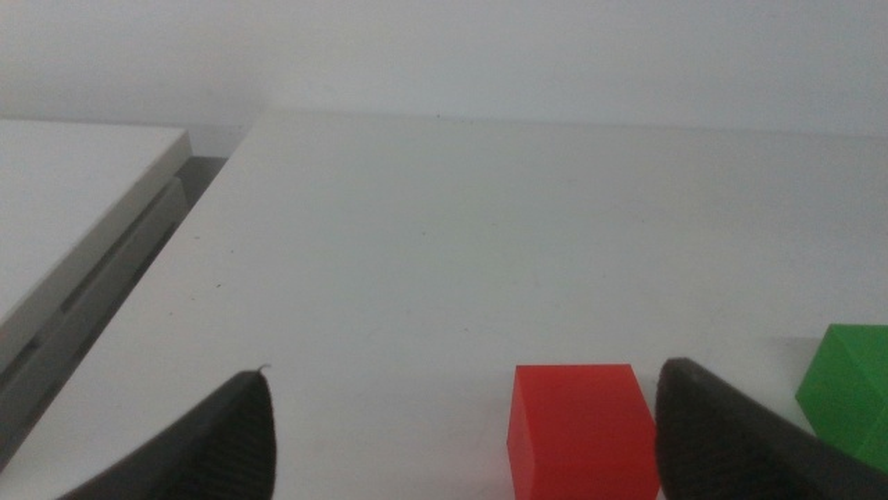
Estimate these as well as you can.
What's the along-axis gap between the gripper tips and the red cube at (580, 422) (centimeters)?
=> I'd say 9.6 centimeters.
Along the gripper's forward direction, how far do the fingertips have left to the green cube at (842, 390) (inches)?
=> 5.4 inches or so.
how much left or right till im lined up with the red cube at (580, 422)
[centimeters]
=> For the red cube at (580, 422): 4.7 centimeters right.
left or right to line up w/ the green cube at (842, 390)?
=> My answer: right.
